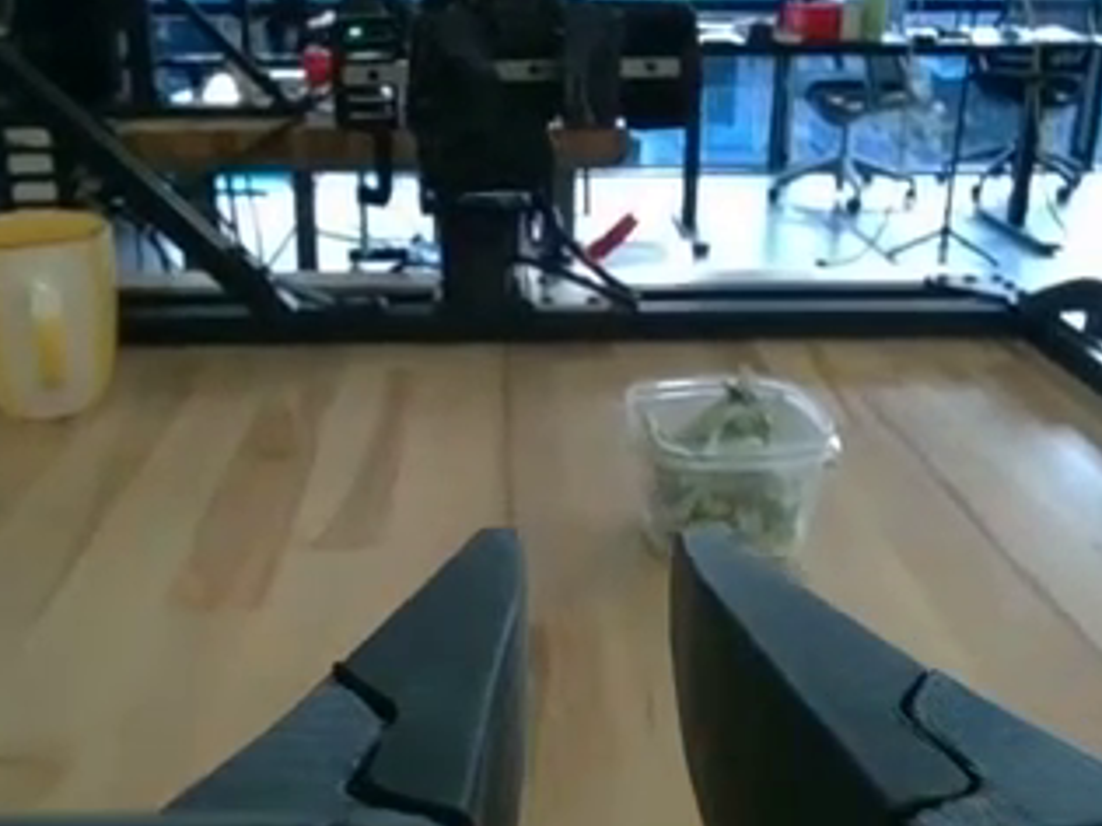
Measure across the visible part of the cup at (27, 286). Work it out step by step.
Actual span ≈ 11.7 cm
Edges: (27, 211), (27, 418)
Span in pixels = 418 - 211 = 207 px
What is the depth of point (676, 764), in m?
0.363
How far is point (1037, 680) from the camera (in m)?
0.404
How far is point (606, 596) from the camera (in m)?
0.459
